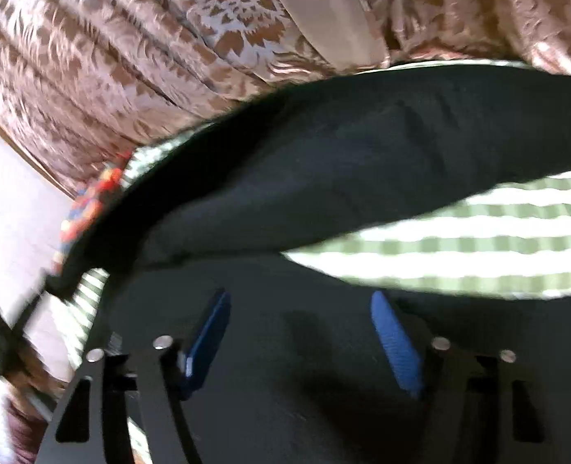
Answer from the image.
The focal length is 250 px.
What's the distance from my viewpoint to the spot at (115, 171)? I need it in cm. Maybe 55.3 centimeters.
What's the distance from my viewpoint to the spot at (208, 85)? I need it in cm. Maybe 37.4 centimeters.
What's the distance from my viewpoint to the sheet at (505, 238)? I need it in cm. Maybe 12.6 centimeters.
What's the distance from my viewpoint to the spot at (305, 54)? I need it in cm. Maybe 31.6 centimeters.
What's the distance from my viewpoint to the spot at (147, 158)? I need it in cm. Maybe 56.1 centimeters.
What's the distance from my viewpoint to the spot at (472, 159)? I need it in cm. Maybe 15.1 centimeters.
